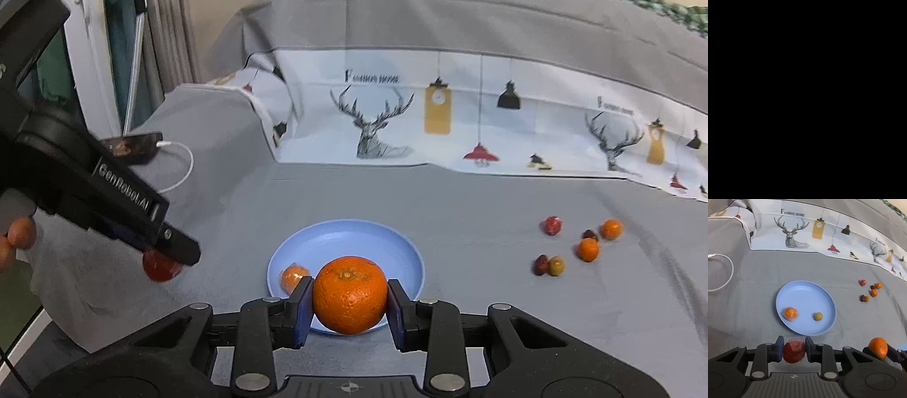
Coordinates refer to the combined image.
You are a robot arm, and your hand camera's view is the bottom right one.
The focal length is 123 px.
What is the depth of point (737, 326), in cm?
30.7
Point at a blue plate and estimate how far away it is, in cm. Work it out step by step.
Position in the image: (807, 291)
Edges: (780, 289), (831, 327)
Apparent span = √((831 − 780)² + (327 − 289)²) = 64 px
Actual span ≈ 20.2 cm
Distance = focal length × actual span ÷ apparent span = 123 × 20.2 ÷ 64 = 38.8 cm
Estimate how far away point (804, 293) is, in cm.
42.4
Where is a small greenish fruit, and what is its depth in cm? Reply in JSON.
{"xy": [818, 316], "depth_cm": 37.8}
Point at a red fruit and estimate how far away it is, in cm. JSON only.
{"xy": [794, 351], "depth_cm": 12.3}
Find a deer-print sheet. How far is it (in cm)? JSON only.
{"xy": [799, 232], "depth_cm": 56.7}
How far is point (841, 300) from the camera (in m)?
0.459
